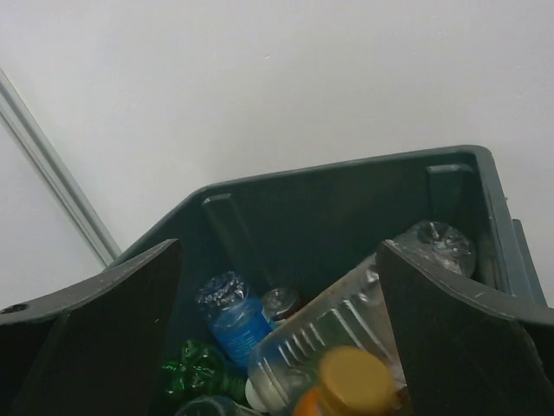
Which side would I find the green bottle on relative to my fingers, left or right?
My answer: left.
